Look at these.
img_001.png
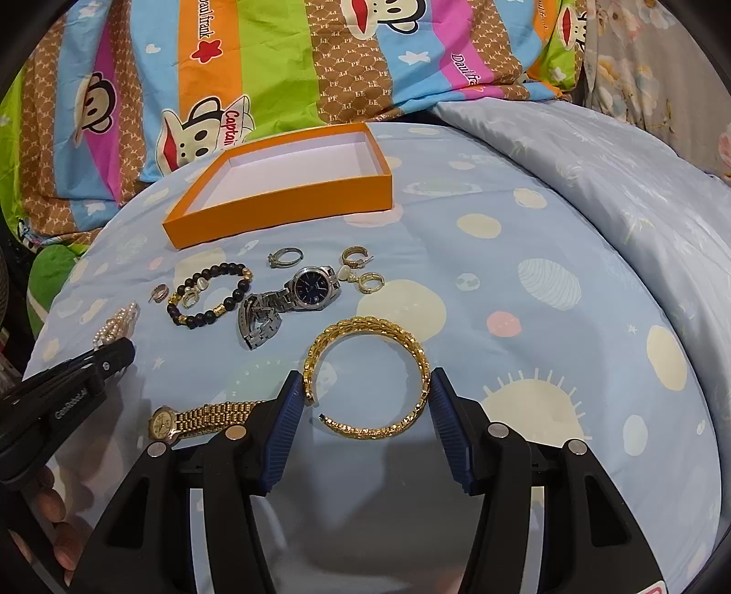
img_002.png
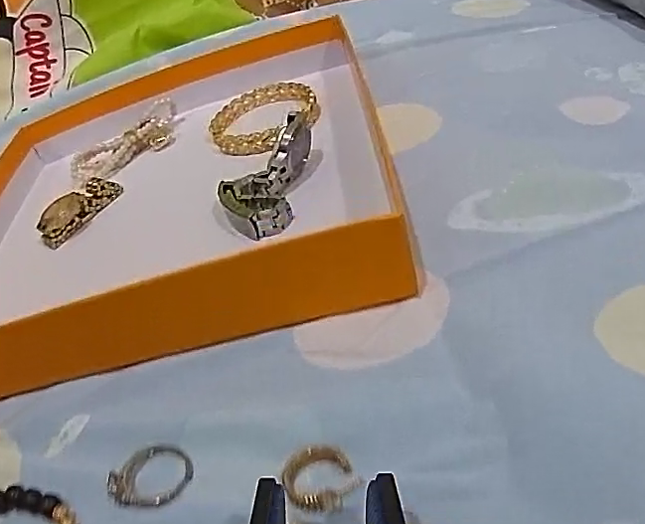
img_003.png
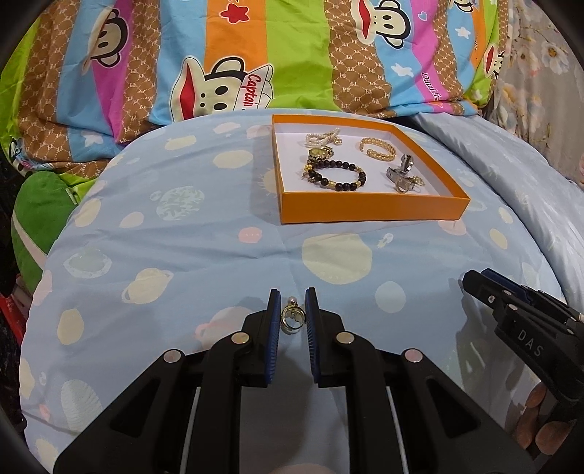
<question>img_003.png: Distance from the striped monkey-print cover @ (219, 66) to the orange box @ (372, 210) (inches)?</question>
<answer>Approximately 16 inches.</answer>
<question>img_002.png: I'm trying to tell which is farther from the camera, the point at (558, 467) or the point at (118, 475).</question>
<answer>The point at (118, 475).</answer>
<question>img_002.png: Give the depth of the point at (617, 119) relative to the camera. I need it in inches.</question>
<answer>Approximately 9 inches.</answer>
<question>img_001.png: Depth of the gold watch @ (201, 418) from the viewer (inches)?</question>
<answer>Approximately 5 inches.</answer>
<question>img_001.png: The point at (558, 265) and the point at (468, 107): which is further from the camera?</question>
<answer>The point at (468, 107).</answer>
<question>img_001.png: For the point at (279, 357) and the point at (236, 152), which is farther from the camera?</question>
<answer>The point at (236, 152).</answer>
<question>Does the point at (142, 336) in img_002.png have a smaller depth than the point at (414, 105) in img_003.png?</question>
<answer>Yes.</answer>
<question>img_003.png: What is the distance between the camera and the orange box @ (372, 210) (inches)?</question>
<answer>Approximately 7 inches.</answer>
